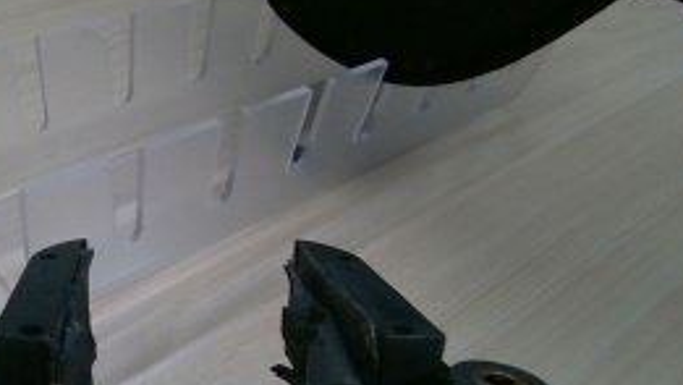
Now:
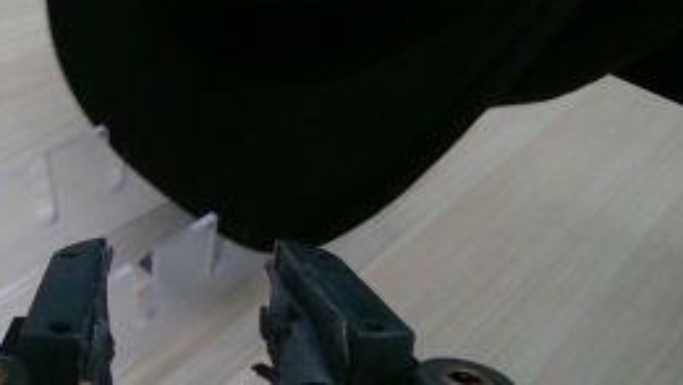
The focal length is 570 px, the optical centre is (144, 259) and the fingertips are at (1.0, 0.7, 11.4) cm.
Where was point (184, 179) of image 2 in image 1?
[345, 32]
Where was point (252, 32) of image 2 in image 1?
out of view
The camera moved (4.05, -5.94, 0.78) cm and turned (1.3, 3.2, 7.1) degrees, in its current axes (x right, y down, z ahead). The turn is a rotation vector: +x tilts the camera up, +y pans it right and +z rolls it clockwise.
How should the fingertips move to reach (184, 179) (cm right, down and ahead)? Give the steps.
Match in image 1: (345, 32)
Lens distortion: small
Corrected for the turn = (345, 32) rotated by (-1.3, -3.2, -7.1) degrees = (280, 30)
Disparity in y = 30 - 179 = -149 px
Pixels from centre = 30 - 259 = -229 px
Depth = (focal length × move down - pixels from centre × move ahead) / disparity = (570 × (-5.94) - (-229) × 0.78) / (-149) = (-3385.8 - (-178.62)) / (-149) = -3207.18 / (-149) = 21.5 cm
Right of the camera = (x - centre x) × depth / focal length = (184 - 144) × 21.5 / 570 = 1.5 cm
Down from the camera = (y - centre y) × depth / focal length = (179 - 259) × 21.5 / 570 = -3.0 cm
Offset = (right, down, depth) - fingertips = (1.5, -3.0, 21.5) - (1.0, 0.7, 11.4) = (0.5, -3.7, 10.1) cm
Is that point where the fingertips would close? no
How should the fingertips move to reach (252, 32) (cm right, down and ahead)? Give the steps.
Match in image 1: out of view, so can't triangulate
Estimated depth ≈ 18.0 cm
Right of the camera = (x - centre x) × depth / focal length = (252 - 144) × 18.0 / 570 = 3.4 cm
Down from the camera = (y - centre y) × depth / focal length = (32 - 259) × 18.0 / 570 = -7.2 cm
Offset = (right, down, depth) - fingertips = (3.4, -7.2, 18.0) - (1.0, 0.7, 11.4) = (2.4, -7.9, 6.6) cm
Is that point where the fingertips would close? no
